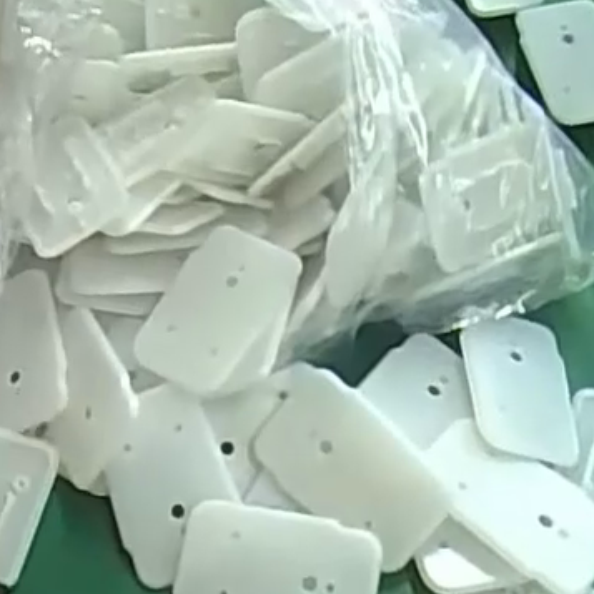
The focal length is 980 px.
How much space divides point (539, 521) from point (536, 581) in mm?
21

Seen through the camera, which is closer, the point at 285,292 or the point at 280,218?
the point at 285,292

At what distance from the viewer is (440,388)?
0.389m

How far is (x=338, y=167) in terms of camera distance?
0.399 meters

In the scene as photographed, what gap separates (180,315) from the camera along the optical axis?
15.03 inches

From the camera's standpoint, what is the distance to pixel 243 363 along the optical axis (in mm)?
367

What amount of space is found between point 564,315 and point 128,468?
187mm

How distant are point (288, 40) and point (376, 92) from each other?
4.2cm

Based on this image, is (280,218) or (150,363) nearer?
(150,363)

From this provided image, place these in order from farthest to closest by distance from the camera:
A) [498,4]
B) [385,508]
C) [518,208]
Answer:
[498,4] → [518,208] → [385,508]

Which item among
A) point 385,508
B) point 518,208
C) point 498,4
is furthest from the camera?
point 498,4

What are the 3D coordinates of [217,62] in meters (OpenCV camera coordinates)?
(-0.033, -0.096, 0.401)

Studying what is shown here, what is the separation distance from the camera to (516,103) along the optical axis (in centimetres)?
40.0

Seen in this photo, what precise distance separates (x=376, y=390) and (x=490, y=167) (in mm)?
96

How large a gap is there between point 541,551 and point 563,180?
5.58 inches

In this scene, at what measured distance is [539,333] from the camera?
1.342 ft

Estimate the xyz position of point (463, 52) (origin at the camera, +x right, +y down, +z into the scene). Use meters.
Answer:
(0.069, -0.102, 0.414)

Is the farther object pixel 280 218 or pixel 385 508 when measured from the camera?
pixel 280 218

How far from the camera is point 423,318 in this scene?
39.7 centimetres

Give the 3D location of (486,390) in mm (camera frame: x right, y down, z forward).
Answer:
(72, 36, 387)

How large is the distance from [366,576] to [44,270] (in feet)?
0.578

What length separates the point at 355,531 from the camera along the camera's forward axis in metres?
0.353

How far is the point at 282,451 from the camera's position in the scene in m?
0.369
